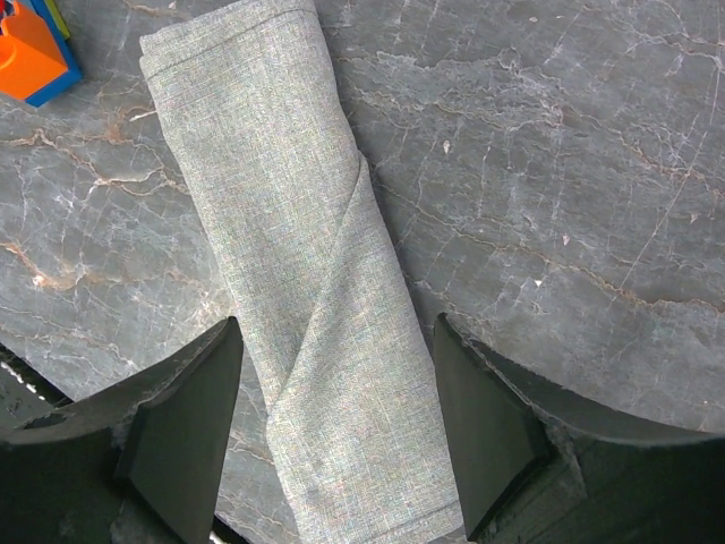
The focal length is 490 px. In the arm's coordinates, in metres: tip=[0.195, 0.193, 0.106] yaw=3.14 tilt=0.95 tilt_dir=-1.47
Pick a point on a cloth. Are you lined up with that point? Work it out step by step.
Cloth: pixel (236, 65)
Where the gripper would land, going straight down: (362, 318)
Gap right in the picture ≈ -0.059 m
Gap up in the picture ≈ 0.120 m
Picture right, in the arm's axes = (cos(yaw), sin(yaw)) = (cos(3.14), sin(3.14)) = (-1.000, 0.002)
Picture up, in the arm's axes = (-sin(yaw), cos(yaw)) = (-0.002, -1.000)
Move = gap right * picture right + gap up * picture up = -0.059 * (-1.000, 0.002) + 0.120 * (-0.002, -1.000) = (0.059, -0.120) m
New position = tip + move = (0.195, 0.193) + (0.059, -0.120) = (0.254, 0.073) m
Distance to move = sqrt(0.059^2 + (-0.120)^2) = 0.134 m
Lined up (within 0.02 m)? 0.134 >= 0.02, so no
